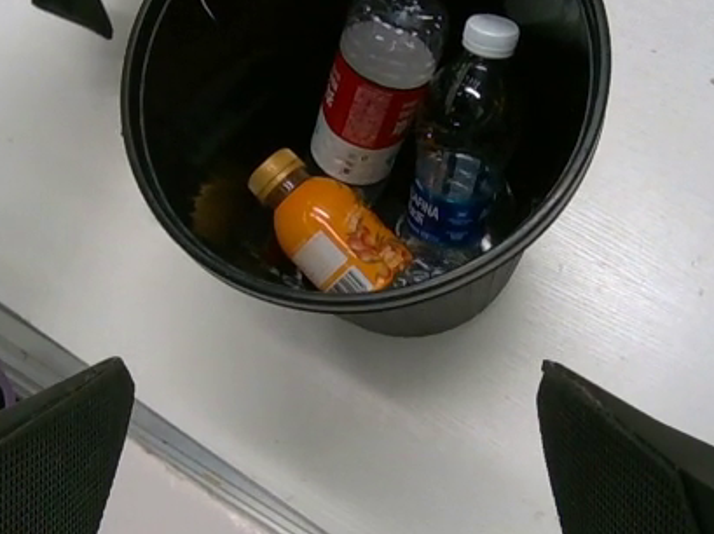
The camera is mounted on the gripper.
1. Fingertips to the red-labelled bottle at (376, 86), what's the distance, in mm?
I estimate 313 mm.
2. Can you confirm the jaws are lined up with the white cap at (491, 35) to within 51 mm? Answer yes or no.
No
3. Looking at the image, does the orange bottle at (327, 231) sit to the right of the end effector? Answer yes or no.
No
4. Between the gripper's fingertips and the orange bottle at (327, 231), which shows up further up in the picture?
The orange bottle at (327, 231) is further up in the picture.
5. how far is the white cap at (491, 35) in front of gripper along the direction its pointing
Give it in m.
Still 0.276 m.
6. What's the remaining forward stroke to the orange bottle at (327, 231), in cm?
24.7 cm in the pointing direction.
